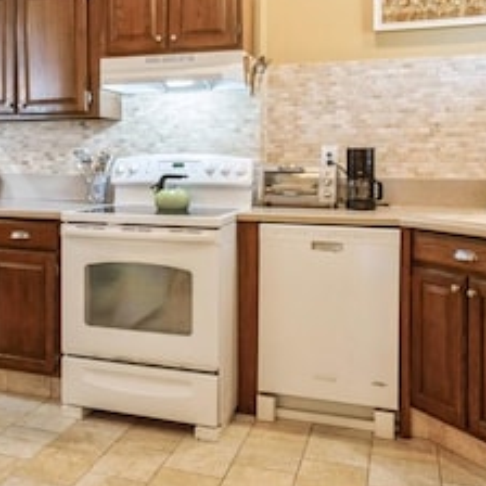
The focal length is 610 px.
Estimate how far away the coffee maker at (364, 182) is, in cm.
290.4
